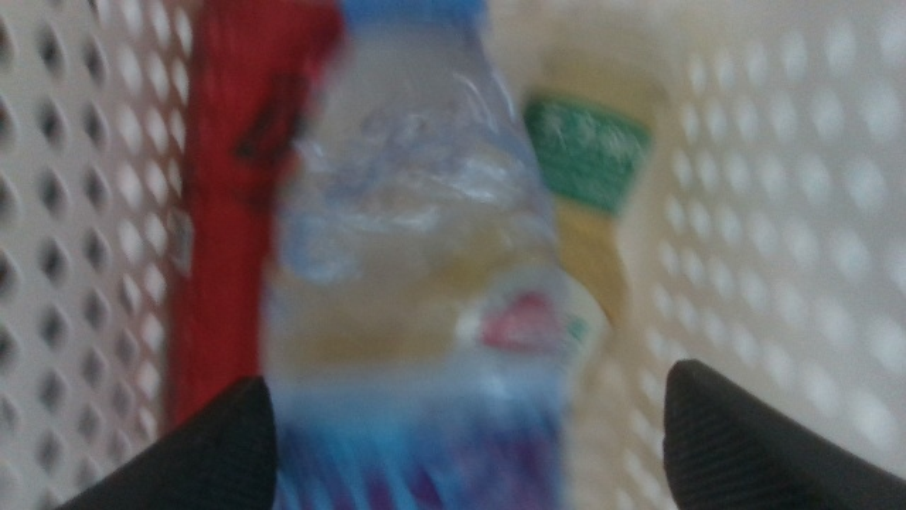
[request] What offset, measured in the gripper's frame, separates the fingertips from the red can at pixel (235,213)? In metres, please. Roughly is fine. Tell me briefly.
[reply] Approximately 0.08 m left, 0.01 m up and 0.11 m forward.
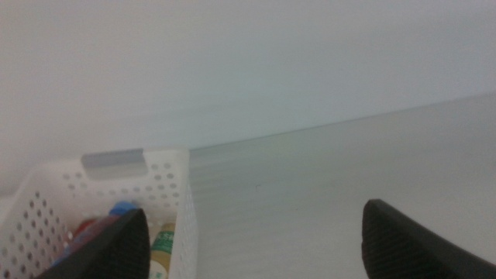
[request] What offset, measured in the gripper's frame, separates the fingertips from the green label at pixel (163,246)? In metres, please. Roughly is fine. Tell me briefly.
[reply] Approximately 0.10 m left, 0.19 m down and 0.24 m forward.
